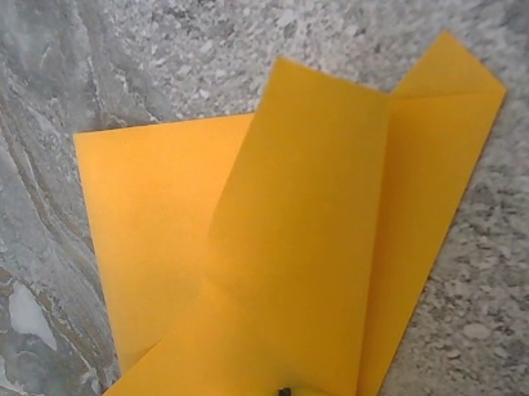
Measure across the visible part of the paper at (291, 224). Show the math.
True size ≈ 5.1 cm
Edges: (265, 91), (324, 391)
Size in the image = sqrt((324 - 265)^2 + (391 - 91)^2) = 306 px
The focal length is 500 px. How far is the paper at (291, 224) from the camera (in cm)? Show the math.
Distance from the camera = focal length * true size / size in the image = 500 * 5.1 / 306 = 8.3 cm
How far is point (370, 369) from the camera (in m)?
0.082
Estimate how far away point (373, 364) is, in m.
0.081
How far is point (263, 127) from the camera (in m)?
0.078
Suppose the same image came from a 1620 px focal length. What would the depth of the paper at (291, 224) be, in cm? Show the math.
Distance from the camera = focal length * true size / size in the image = 1620 * 5.1 / 306 = 27.0 cm
